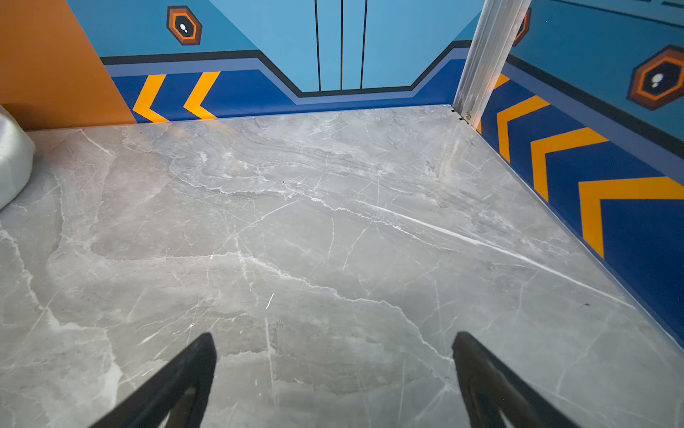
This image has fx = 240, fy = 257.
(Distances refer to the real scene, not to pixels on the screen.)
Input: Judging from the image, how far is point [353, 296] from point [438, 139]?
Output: 9.9 in.
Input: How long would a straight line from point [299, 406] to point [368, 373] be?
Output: 1.8 in.
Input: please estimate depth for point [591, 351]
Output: 6.4 in.
